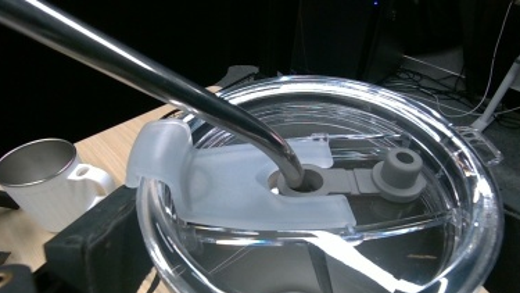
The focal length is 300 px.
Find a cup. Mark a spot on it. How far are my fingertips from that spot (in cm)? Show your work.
Where the fingertips would meet: pixel (303, 184), depth ≈ 11.2 cm
Cup: pixel (56, 185), depth ≈ 35.5 cm
Ahead = object depth − fingertip depth = 35.5 − 11.2 = 24.3 cm
Right of the fingertips ≈ -27.4 cm
Down from the fingertips ≈ 1.6 cm
Distance = √(ahead² + right² + down²) = √(24.3² + (-27.4)² + 1.6²) = 36.7 cm
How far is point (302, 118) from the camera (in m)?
0.115
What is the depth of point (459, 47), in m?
1.915
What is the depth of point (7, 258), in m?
0.382
